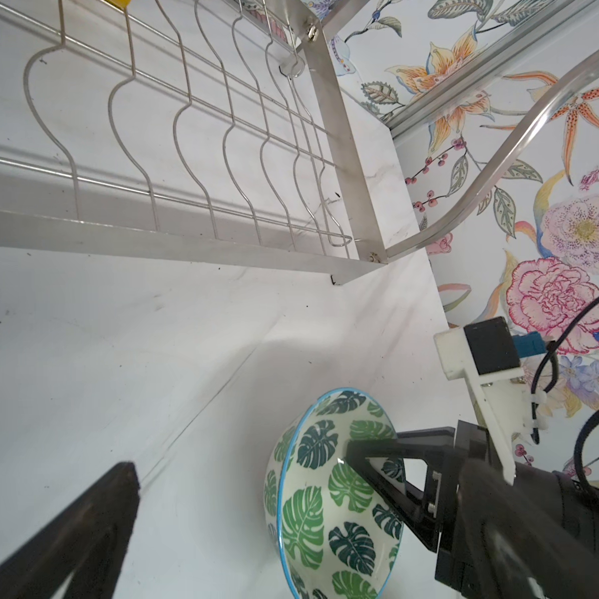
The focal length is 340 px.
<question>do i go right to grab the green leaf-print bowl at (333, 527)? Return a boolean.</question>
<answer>true</answer>
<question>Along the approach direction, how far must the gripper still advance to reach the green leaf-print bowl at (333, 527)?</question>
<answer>8.5 centimetres</answer>
